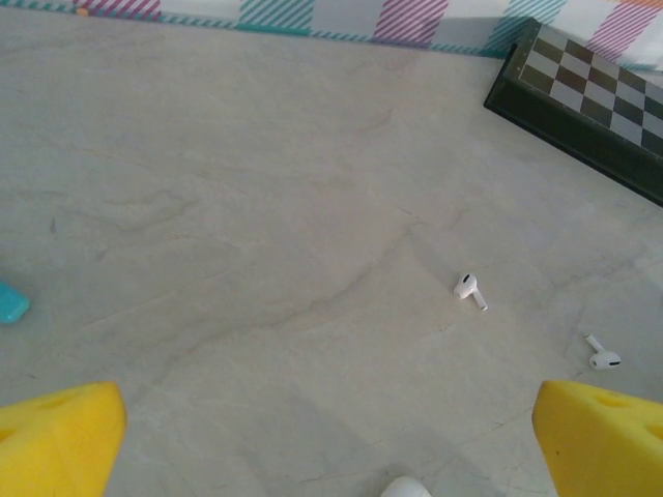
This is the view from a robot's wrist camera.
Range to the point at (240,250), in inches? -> 12.7 in
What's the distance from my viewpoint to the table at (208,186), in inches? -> 13.6 in
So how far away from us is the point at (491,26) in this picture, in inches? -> 22.2 in
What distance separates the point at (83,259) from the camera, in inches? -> 11.4 in
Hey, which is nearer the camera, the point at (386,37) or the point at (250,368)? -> the point at (250,368)
